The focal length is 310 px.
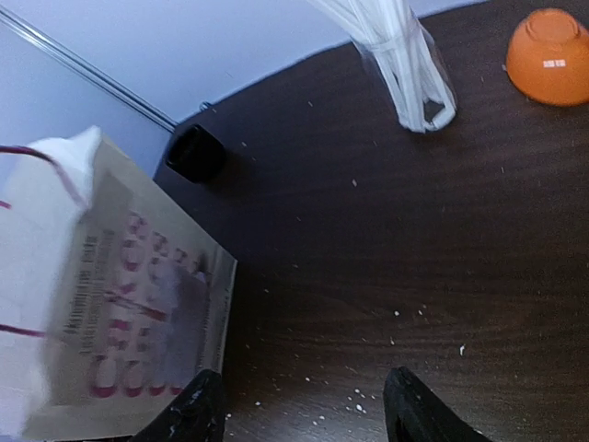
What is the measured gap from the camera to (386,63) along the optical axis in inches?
9.49

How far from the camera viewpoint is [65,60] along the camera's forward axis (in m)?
0.580

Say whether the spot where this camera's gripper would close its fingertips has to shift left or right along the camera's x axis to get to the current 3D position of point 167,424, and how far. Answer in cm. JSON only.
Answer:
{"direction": "left", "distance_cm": 3.3}

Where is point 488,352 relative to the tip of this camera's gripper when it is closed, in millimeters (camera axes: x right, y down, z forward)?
(143, 48, 102)

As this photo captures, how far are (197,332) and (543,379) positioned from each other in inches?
13.06

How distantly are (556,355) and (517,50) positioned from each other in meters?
0.282

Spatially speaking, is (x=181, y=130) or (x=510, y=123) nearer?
(x=510, y=123)

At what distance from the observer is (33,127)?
1.769ft

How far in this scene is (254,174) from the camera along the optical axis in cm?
46.4

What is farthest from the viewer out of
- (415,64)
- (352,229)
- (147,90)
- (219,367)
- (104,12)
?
(147,90)

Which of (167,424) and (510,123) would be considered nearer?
(167,424)

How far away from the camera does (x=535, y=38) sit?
0.204m

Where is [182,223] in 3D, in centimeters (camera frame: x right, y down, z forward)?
(-12.4, 0.5, 31.8)

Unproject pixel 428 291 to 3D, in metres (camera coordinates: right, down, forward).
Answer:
(0.110, 0.062, 0.246)

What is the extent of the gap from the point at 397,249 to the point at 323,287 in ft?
0.278

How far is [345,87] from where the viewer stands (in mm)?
421

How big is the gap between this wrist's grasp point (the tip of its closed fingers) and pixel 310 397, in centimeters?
21.2

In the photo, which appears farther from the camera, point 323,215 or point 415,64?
point 323,215

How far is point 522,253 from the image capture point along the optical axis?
206 mm

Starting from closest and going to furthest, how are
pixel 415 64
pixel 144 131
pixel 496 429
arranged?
pixel 496 429, pixel 415 64, pixel 144 131

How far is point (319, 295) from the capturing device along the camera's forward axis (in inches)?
12.25

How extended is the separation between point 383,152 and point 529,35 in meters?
0.209

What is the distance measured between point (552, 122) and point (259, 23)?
0.481 m

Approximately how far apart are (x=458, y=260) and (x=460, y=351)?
0.076m

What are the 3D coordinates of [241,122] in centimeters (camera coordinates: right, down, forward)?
(-10.7, -18.0, 56.1)

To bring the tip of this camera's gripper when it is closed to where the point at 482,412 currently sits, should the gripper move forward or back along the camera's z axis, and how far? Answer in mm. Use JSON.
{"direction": "forward", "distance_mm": 84}

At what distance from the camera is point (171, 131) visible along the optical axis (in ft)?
2.780
